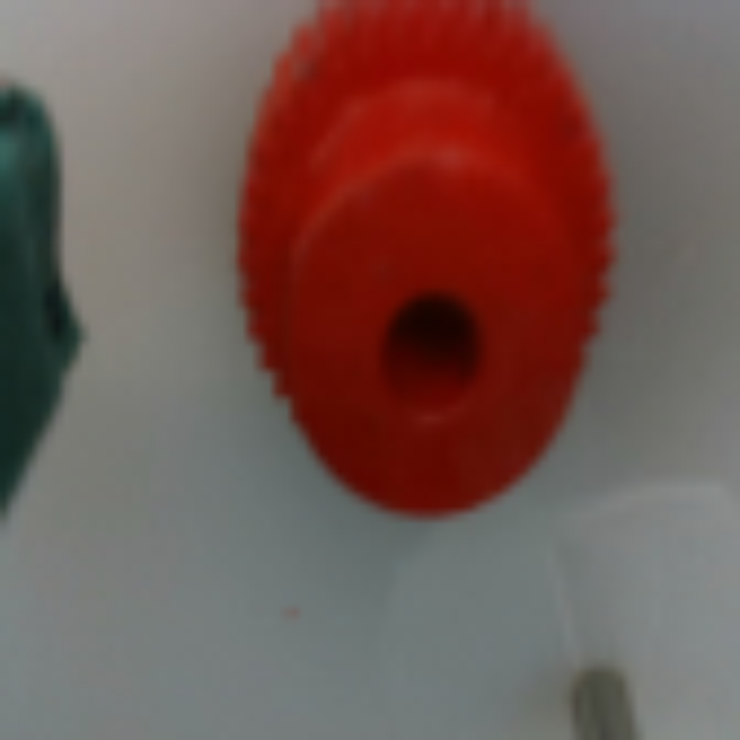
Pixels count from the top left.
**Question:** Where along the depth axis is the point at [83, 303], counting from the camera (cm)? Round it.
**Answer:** about 25 cm

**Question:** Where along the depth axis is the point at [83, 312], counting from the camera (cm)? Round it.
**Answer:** about 25 cm

